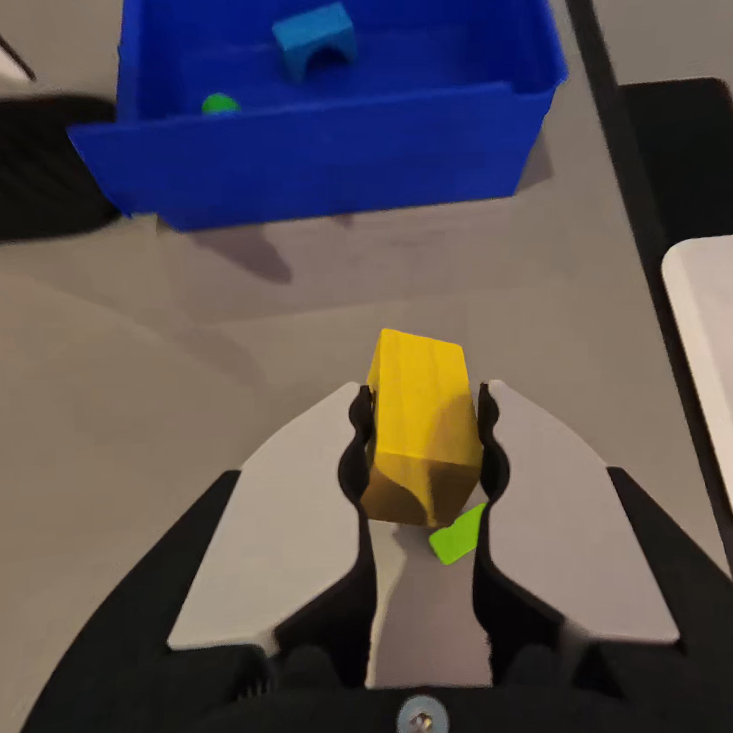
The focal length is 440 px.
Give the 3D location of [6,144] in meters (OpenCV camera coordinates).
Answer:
(-0.268, -0.164, 0.409)

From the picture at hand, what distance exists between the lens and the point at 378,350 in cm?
14.5

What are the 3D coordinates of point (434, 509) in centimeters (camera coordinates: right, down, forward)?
(2.1, 4.3, 12.5)

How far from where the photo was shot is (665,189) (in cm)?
34.2

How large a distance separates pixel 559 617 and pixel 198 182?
335 millimetres

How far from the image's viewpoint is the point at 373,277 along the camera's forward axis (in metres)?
0.344

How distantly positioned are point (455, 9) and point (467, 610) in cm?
48.6

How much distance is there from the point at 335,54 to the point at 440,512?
1.448 feet

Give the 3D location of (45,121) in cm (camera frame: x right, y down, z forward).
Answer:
(-24.3, -18.5, 41.4)

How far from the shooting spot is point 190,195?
0.338m

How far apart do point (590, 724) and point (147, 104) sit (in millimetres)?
444

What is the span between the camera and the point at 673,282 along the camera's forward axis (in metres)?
0.305

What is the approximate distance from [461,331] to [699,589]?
266 mm

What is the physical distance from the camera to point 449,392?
13.5 cm

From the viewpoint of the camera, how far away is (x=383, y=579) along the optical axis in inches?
10.26

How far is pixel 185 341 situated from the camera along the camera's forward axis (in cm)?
34.3

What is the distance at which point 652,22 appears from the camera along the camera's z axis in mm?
410
